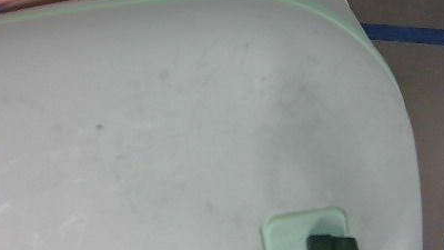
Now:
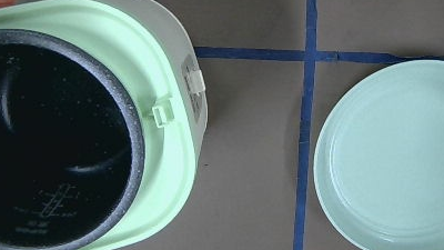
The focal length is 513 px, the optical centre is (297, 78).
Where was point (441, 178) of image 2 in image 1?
out of view
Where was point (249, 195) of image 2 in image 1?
hidden
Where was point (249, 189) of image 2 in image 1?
hidden
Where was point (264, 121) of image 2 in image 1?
[427, 127]
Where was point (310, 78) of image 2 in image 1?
out of view
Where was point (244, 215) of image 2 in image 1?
hidden
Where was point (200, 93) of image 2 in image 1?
hidden
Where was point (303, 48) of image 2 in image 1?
out of view
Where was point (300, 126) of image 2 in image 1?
out of view
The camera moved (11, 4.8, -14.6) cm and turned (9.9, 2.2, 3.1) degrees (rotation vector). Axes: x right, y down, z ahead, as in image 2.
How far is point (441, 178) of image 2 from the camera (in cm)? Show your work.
Match in image 1: out of view, so can't triangulate
Estimated depth ≈ 50.6 cm
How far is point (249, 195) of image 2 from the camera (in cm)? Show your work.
Match in image 1: hidden, so can't triangulate
Estimated depth ≈ 50.5 cm
